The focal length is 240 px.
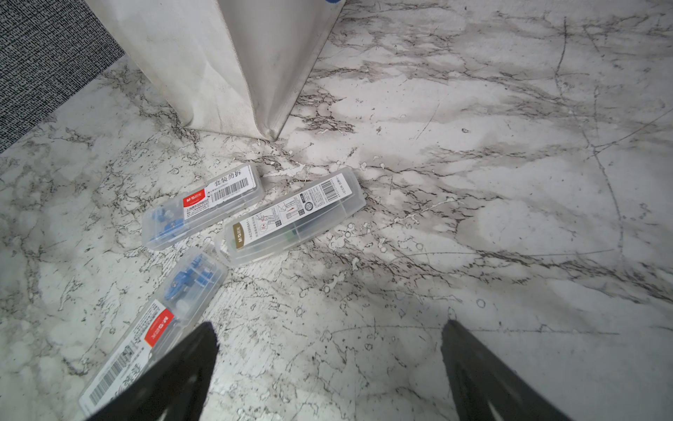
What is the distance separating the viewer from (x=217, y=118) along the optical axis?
29.6 cm

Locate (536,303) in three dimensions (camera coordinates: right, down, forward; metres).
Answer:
(0.143, 0.064, 0.161)

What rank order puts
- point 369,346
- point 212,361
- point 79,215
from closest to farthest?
point 212,361 → point 369,346 → point 79,215

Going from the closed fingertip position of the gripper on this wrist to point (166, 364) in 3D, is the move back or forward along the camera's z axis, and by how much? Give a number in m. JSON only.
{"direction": "back", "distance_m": 0.023}

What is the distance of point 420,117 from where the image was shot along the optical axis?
0.258 meters

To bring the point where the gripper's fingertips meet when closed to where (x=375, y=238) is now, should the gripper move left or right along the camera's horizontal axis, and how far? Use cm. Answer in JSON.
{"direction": "right", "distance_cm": 4.0}

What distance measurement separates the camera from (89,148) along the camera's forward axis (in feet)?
1.154

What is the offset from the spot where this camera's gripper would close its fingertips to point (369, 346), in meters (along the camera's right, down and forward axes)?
(0.029, 0.044, 0.072)

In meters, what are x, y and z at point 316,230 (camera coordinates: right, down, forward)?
(-0.010, 0.021, 0.205)

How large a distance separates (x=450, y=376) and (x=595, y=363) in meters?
0.129

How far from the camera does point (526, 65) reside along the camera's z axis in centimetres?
26.4

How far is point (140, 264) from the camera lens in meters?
0.238

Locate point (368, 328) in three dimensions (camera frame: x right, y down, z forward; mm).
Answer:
(30, 84, 173)

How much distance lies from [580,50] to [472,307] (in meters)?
0.302

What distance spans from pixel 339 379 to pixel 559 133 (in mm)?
275

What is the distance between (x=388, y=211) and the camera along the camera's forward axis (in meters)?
0.213

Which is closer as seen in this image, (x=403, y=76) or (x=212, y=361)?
(x=212, y=361)

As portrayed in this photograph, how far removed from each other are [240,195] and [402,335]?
0.181 meters

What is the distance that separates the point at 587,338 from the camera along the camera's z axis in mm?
148

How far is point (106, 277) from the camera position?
238 millimetres

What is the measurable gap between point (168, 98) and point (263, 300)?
0.256 meters

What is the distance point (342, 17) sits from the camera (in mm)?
390

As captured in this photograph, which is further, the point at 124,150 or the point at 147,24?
the point at 124,150

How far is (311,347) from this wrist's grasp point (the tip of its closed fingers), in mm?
93

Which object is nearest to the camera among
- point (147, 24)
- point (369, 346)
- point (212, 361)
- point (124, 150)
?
point (212, 361)

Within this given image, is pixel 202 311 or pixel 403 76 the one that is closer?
pixel 202 311

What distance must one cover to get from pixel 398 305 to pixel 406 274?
0.075 feet
